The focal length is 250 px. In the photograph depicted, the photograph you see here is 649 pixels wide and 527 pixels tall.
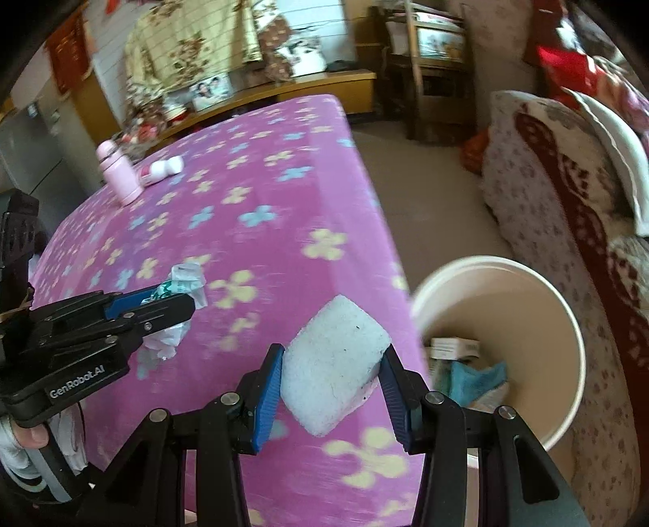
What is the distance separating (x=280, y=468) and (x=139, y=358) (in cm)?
17.7

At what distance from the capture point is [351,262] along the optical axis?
214 mm

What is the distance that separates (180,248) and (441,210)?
0.887m

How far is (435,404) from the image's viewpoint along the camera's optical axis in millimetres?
69

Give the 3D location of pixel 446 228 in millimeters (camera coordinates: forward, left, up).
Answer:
(802, -427, 211)

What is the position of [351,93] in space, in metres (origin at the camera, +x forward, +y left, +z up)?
(1.070, -0.139, 1.077)

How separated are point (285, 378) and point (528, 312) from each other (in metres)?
0.373

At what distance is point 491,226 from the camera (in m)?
0.766

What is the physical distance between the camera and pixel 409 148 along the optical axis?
114.6 centimetres

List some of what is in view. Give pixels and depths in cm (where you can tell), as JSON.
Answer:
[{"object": "round white bin", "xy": [563, 308]}, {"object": "pink flask", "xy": [118, 174]}, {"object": "wooden shelf", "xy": [284, 93], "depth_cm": 104.6}, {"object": "white foam block", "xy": [332, 364], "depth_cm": 9.9}, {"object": "wrapper", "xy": [184, 279], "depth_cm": 14.0}]

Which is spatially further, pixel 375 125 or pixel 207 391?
pixel 375 125

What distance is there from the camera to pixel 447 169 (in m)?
0.993

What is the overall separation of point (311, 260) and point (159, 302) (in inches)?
5.27

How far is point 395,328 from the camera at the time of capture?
0.176 metres

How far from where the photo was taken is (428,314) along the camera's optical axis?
13.25 inches

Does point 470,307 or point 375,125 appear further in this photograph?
point 375,125

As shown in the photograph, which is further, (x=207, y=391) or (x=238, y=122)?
(x=238, y=122)

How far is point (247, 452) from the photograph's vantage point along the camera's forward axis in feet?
0.200
